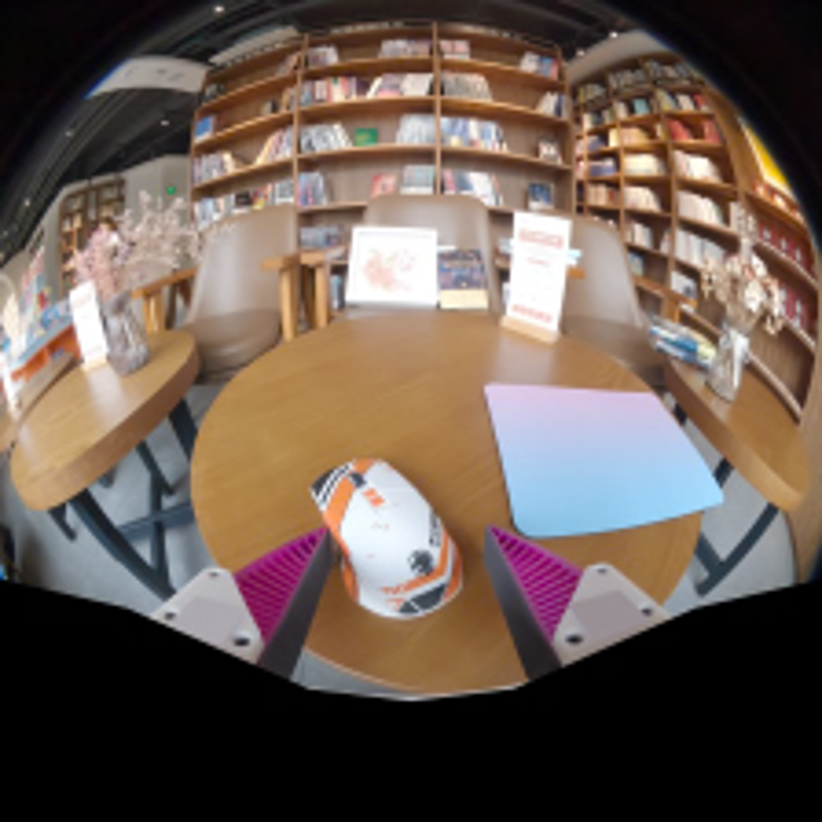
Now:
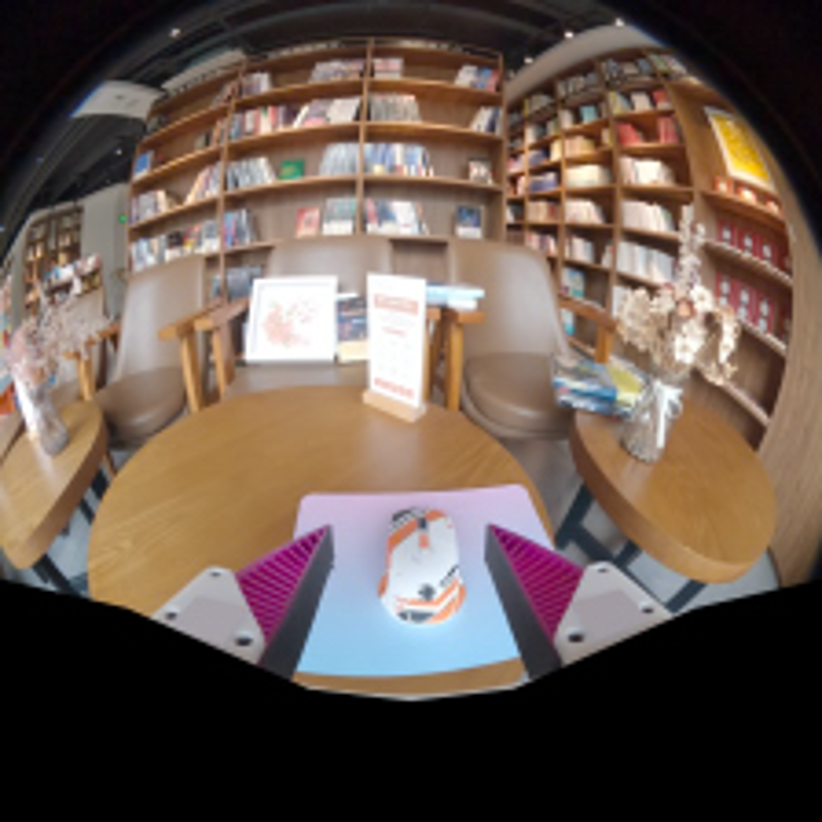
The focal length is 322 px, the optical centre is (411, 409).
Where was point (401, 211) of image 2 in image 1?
[478, 182]
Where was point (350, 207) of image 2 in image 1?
[428, 175]
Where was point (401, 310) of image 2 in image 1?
[546, 243]
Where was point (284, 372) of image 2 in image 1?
[388, 313]
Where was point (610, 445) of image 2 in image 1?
[699, 384]
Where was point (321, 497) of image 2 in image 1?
[501, 386]
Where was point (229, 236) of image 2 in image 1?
[303, 197]
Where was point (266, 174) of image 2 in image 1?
[341, 139]
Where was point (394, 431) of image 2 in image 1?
[539, 347]
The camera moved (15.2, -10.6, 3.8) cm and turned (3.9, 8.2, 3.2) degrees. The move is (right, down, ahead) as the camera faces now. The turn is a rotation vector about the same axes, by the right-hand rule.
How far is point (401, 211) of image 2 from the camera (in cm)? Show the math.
In image 1: (478, 182)
Lens distortion: too large to triangulate
Depth: about 159.9 cm
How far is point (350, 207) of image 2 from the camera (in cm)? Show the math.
In image 1: (428, 175)
Lens distortion: too large to triangulate
Depth: about 153.2 cm
